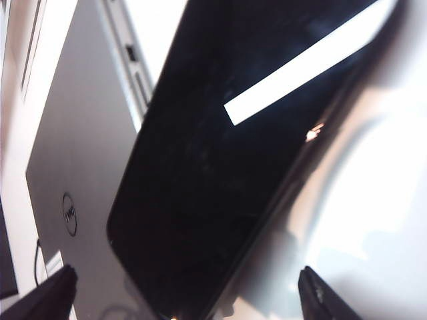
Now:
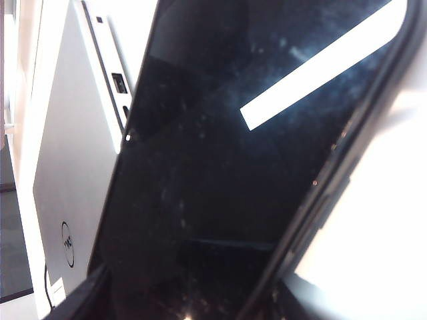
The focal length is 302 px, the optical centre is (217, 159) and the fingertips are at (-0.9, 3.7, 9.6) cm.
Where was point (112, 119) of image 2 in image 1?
[127, 86]
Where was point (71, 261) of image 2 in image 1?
[73, 229]
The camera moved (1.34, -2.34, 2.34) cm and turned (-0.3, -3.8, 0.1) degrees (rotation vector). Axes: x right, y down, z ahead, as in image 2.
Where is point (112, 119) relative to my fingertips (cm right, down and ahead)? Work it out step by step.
Match in image 1: (127, 86)
Lens distortion: small
Without the rotation = (127, 86) rotated by (0.3, 3.8, -0.1) degrees = (148, 86)
Parallax in x = 148 - 112 = 36 px
Pixels from centre = 148 - 217 = -69 px
Depth = (focal length · move right - pixels from centre · move ahead) / parallax = (302 · 1.34 - (-69) · 2.34) / 36 = (404.68 - (-161.46)) / 36 = 566.14 / 36 = 15.7 cm
Right of the camera = (x - centre x) · depth / focal length = (112 - 217) · 15.7 / 302 = -5.5 cm
Down from the camera = (y - centre y) · depth / focal length = (119 - 159) · 15.7 / 302 = -2.1 cm
Offset = (right, down, depth) - fingertips = (-5.5, -2.1, 15.7) - (-0.9, 3.7, 9.6) = (-4.6, -5.8, 6.1) cm
Between the fingers? no
